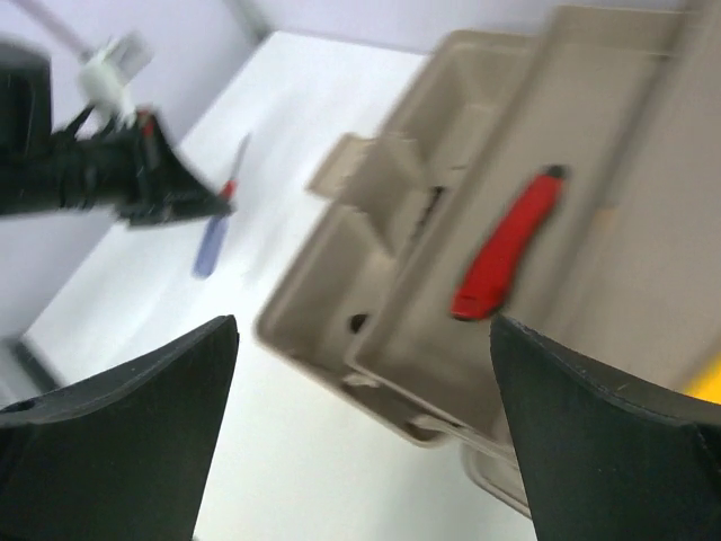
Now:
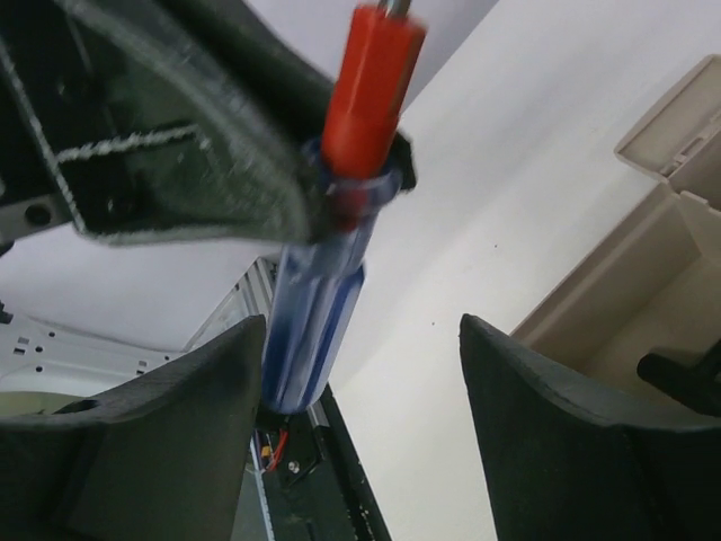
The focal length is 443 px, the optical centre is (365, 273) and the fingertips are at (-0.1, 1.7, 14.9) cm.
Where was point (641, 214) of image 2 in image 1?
[323, 227]
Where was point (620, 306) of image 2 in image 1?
[331, 288]
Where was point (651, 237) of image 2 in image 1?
[335, 239]
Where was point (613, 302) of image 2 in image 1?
[326, 286]
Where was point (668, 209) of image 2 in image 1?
[340, 221]
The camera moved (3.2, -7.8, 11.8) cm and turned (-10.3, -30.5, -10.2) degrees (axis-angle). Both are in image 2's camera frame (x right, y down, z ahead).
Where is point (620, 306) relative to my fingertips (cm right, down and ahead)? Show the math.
In image 1: (331, 288)
Lens distortion: small
Corrected for the turn = (331, 288) rotated by (10.3, 30.5, 10.2) degrees = (588, 220)
Disparity in y = 220 - 306 = -86 px
Pixels from centre = 220 - 273 = -53 px
Depth = (focal length * move down - pixels from centre * move ahead) / disparity = (443 * (-7.8) - (-53) * 11.8) / (-86) = (-3455.4 - (-625.4)) / (-86) = -2830 / (-86) = 32.9 cm
Right of the camera ~ 19.1 cm
Down from the camera ~ 2.4 cm
Offset = (right, down, depth) - fingertips = (19.1, 2.4, 32.9) - (-0.1, 1.7, 14.9) = (19.2, 0.7, 18.0) cm
Would the fingertips close on that exact spot? no
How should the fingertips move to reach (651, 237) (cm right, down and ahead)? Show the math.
In image 1: (335, 239)
Lens distortion: small
Corrected for the turn = (335, 239) rotated by (10.3, 30.5, 10.2) degrees = (606, 164)
Disparity in y = 164 - 237 = -73 px
Pixels from centre = 164 - 273 = -109 px
Depth = (focal length * move down - pixels from centre * move ahead) / disparity = (443 * (-7.8) - (-109) * 11.8) / (-73) = (-3455.4 - (-1286.2)) / (-73) = -2169.2 / (-73) = 29.7 cm
Right of the camera ~ 19.5 cm
Down from the camera ~ -2.5 cm
Offset = (right, down, depth) - fingertips = (19.5, -2.5, 29.7) - (-0.1, 1.7, 14.9) = (19.6, -4.2, 14.8) cm
Would the fingertips close on that exact spot? no
